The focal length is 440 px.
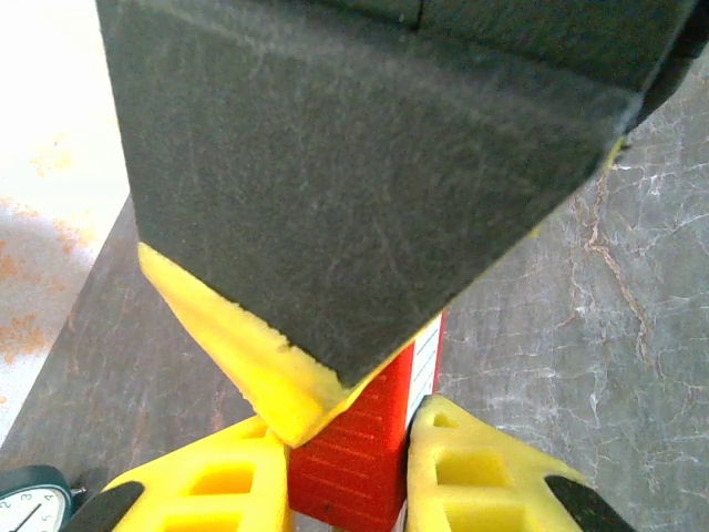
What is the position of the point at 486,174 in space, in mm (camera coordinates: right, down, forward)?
(10, -7, 33)

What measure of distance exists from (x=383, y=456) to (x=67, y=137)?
600 millimetres

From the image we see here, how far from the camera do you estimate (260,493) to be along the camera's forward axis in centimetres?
6.0

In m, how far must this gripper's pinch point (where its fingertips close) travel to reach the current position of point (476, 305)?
0.17

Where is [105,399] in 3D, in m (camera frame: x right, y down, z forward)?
(-0.238, 0.130, 0.423)

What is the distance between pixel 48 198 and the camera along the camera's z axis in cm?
51.6

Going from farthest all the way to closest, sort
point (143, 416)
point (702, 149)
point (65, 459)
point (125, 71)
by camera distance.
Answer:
point (65, 459) → point (143, 416) → point (702, 149) → point (125, 71)

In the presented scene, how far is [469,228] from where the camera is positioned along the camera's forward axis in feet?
0.11

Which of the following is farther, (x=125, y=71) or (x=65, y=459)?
(x=65, y=459)

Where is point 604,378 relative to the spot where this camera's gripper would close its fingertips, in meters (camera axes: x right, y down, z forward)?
(0.116, 0.016, 0.105)

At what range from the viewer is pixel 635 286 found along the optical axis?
0.673 ft

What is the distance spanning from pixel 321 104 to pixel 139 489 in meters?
0.06

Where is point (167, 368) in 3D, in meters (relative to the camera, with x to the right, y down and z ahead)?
(-0.161, 0.090, 0.386)

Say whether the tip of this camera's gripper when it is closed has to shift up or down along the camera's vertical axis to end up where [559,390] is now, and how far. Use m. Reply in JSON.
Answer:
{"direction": "down", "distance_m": 0.024}

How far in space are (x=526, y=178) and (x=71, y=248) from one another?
24.58 inches

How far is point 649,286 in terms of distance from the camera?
0.20 m

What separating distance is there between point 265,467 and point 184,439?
31.3 centimetres

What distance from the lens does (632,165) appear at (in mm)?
227

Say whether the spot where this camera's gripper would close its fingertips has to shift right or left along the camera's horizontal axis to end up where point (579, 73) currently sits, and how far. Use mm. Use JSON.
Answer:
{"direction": "right", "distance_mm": 16}

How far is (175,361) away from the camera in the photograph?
0.38 meters

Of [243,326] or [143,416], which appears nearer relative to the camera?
[243,326]

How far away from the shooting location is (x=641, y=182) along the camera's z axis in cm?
22.1

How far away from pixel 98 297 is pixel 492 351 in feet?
1.54

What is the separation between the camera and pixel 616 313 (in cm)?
20.6

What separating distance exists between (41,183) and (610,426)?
1.965ft

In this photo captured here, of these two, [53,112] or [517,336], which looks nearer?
[517,336]

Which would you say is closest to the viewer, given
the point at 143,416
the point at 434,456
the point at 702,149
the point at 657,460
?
the point at 434,456
